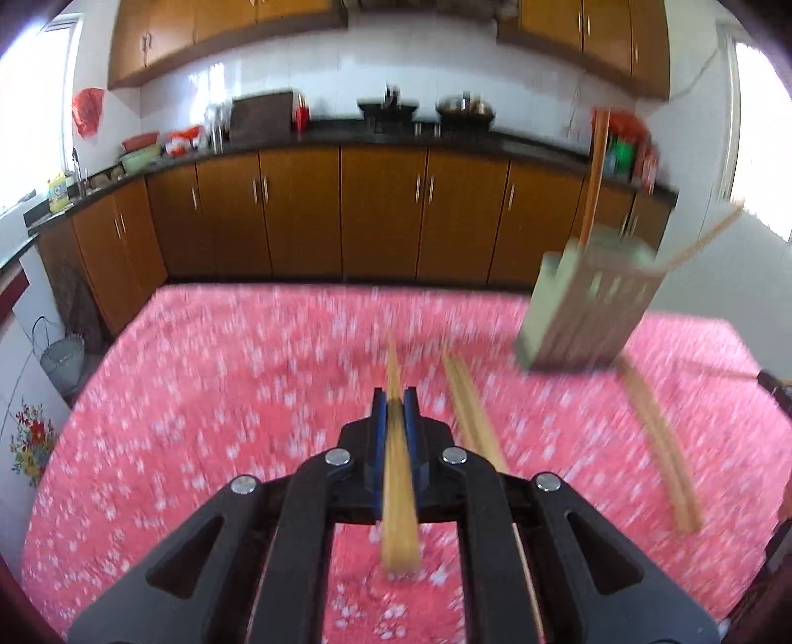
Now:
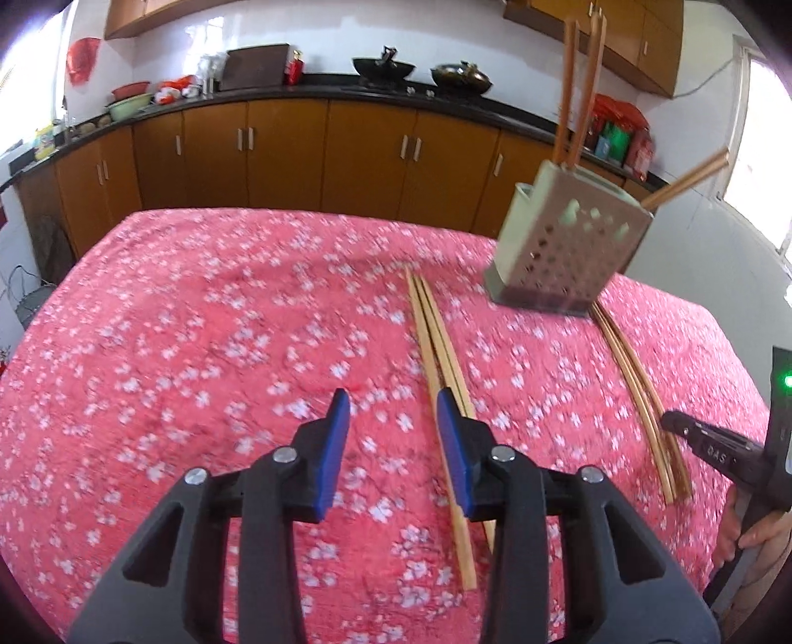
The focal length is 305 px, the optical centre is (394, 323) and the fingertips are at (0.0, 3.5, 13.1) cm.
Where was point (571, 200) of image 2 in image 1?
[591, 276]
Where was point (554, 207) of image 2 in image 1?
[578, 287]
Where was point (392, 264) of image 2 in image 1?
[429, 343]
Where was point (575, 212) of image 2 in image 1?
[596, 286]
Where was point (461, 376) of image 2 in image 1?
[500, 455]
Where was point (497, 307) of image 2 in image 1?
[528, 376]
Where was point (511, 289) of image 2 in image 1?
[541, 362]
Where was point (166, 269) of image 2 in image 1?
[210, 359]
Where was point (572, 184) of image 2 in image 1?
[591, 262]
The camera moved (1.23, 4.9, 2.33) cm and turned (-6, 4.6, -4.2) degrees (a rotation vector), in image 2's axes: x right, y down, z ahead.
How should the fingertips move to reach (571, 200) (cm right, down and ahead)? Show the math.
Same point in image 1: (591, 276)
Lens distortion: too large to triangulate
Estimated depth ≈ 20.0 cm
Right of the camera ≈ 14.2 cm
Down from the camera ≈ -9.8 cm
From the fingertips = (right, down, depth) − fingertips = (14.2, -9.8, 20.0) − (0.0, 3.5, 13.1) = (14.2, -13.3, 6.9) cm
If I closed now, would that point be between the fingertips? no
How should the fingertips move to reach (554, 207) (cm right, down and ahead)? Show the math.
Same point in image 1: (578, 287)
Lens distortion: too large to triangulate
Estimated depth ≈ 20.7 cm
Right of the camera ≈ 12.9 cm
Down from the camera ≈ -9.3 cm
From the fingertips = (right, down, depth) − fingertips = (12.9, -9.3, 20.7) − (0.0, 3.5, 13.1) = (12.9, -12.8, 7.6) cm
If I closed now, would that point be between the fingertips? no
